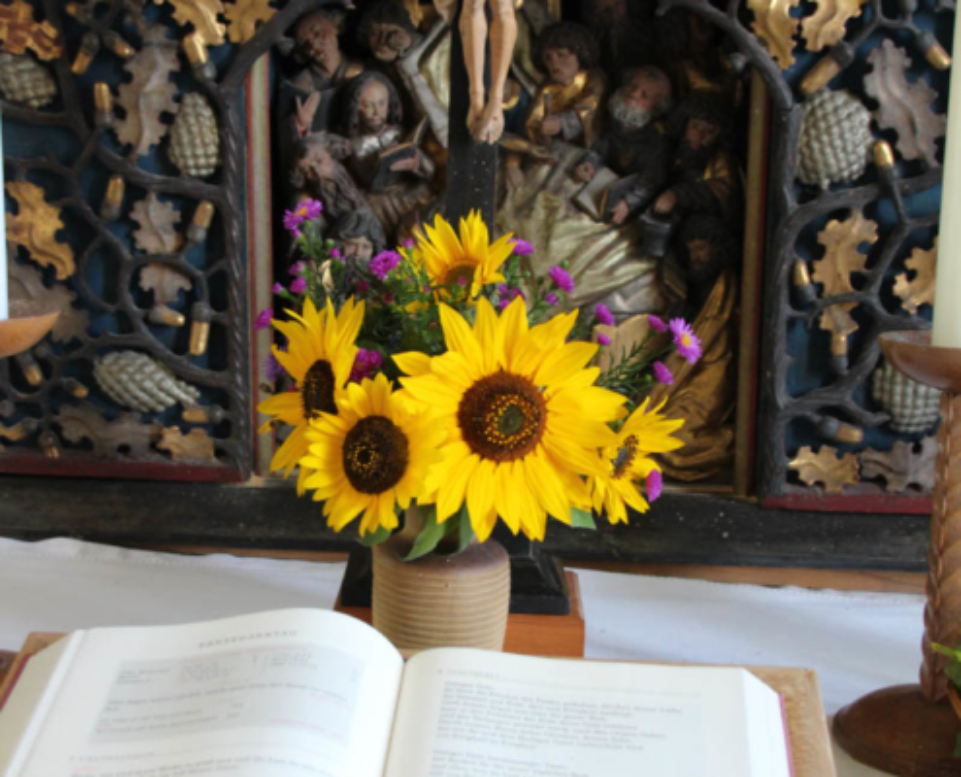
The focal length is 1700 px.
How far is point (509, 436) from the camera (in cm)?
104.4
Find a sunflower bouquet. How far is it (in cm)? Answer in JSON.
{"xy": [459, 389], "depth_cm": 105.4}
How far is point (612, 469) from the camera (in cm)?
110.5
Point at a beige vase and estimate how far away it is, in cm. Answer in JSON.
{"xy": [441, 593], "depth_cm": 112.1}
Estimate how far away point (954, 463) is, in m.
1.23
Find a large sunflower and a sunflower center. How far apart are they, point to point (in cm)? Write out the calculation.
Large sunflower: pixel (513, 418), depth ≈ 104.1 cm
Sunflower center: pixel (501, 416), depth ≈ 104.1 cm
Difference across the image ≈ 0.7 cm
Depth difference = 104.1 − 104.1 = 0.0 cm
Distance = √(difference across the image² + depth difference²) = √(0.7² + 0.0²) = 0.7 cm
